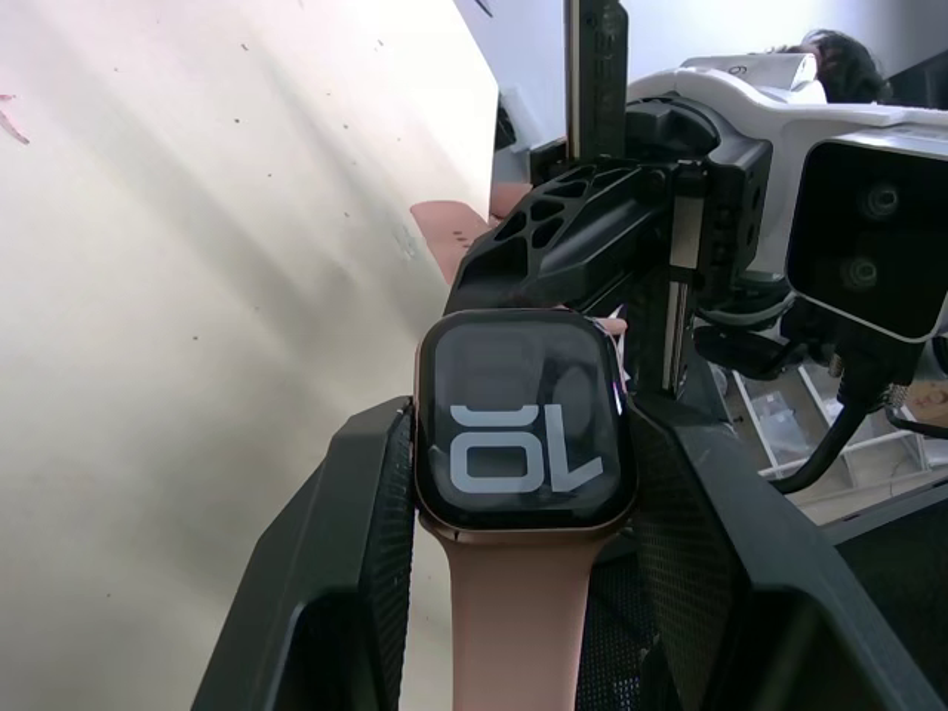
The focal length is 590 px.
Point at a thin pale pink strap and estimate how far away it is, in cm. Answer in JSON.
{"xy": [519, 596], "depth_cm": 9.1}
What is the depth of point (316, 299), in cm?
17.3
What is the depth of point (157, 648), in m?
0.097
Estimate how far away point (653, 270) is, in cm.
15.8
